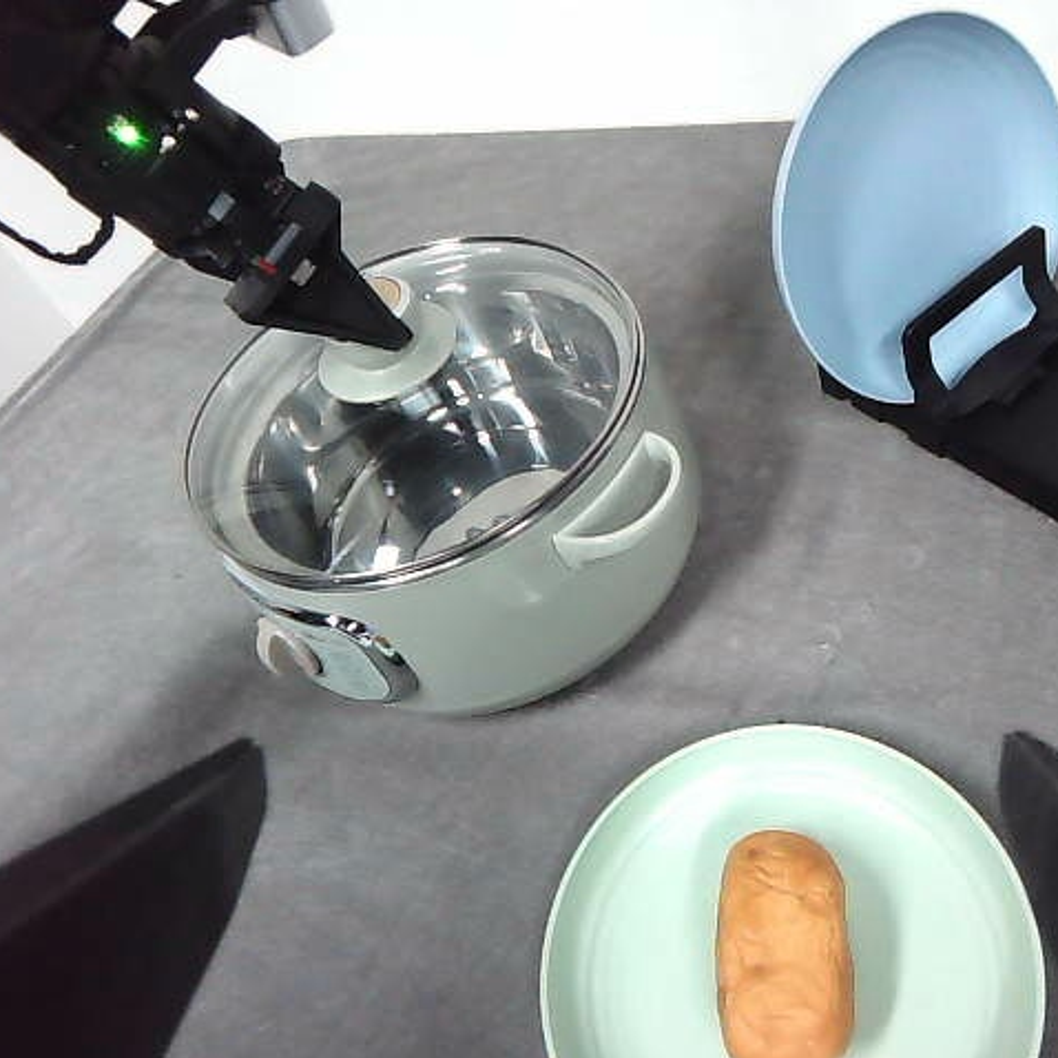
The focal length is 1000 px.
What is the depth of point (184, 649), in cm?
63.6
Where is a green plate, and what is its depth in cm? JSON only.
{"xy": [946, 941], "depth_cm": 40.3}
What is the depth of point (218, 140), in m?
0.394
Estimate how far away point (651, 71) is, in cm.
84.6
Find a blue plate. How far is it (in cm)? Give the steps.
Location: (930, 149)
Edge pixels: (790, 310), (1043, 78)
Apparent size = √((1043 - 790)² + (310 - 78)²) = 343 px
True size ≈ 18.8 cm
Distance from the camera = focal length · true size / apparent size = 1000 · 18.8 / 343 = 54.8 cm
